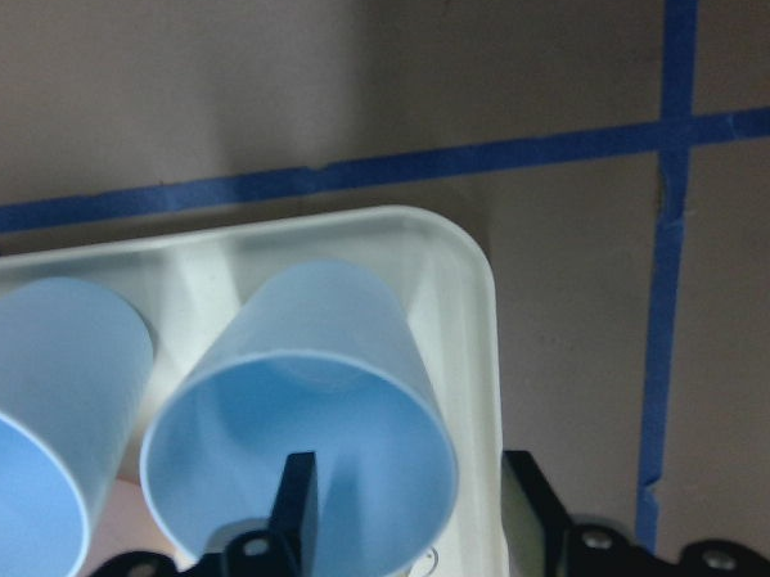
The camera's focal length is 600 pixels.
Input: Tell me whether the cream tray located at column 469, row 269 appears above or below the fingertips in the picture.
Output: In the picture, the cream tray located at column 469, row 269 is above the fingertips.
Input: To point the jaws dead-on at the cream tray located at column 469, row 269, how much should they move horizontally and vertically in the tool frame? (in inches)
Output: Move the gripper 1.0 inches right and 2.1 inches up.
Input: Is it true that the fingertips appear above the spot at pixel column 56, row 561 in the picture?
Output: Yes.
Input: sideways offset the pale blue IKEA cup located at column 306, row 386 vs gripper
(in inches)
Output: From here, 1.3 inches left.
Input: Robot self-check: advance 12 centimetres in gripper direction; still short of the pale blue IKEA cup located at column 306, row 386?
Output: No
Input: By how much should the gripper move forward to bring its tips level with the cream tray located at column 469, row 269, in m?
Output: Approximately 0.054 metres.
